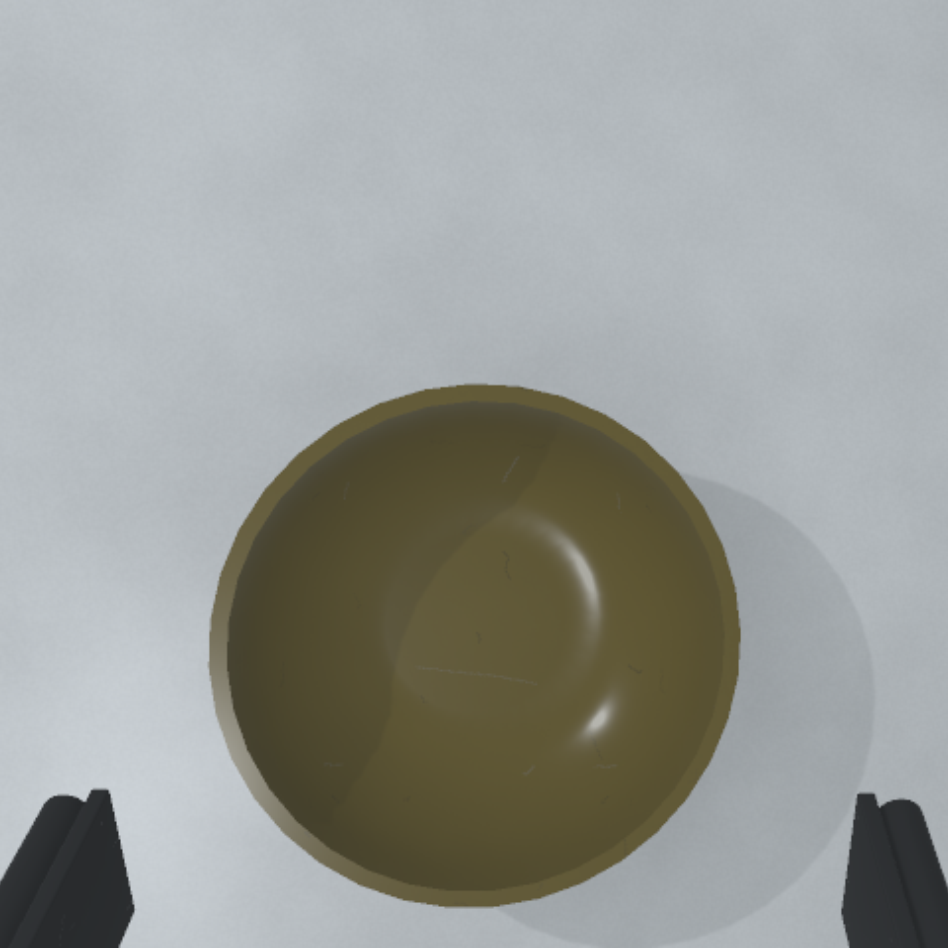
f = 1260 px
> gripper to the bowl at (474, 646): go left or go right?
Left.
> gripper to the surface at (875, 281): go left or go right?
Right.
> gripper to the surface at (194, 816): go left or go right?
Left.
> Please say distance from gripper finger tip until the surface at (510, 747). Use meters.
0.12 meters.
> How much further along its pointing direction must the tool tip go to reach the level of the bowl? Use meters.
0.11 meters.
> If the gripper moves 0.04 meters in the direction it points, is it still short of the surface at (194, 816), or not?
Yes.
> Vertical offset of the surface at (875, 281) w.r.t. gripper axis, tool frame. Use meters.
Up by 0.01 meters.
> What advance is still needed to bring the fingertips level with the surface at (875, 281)? Use meters.
0.15 meters.
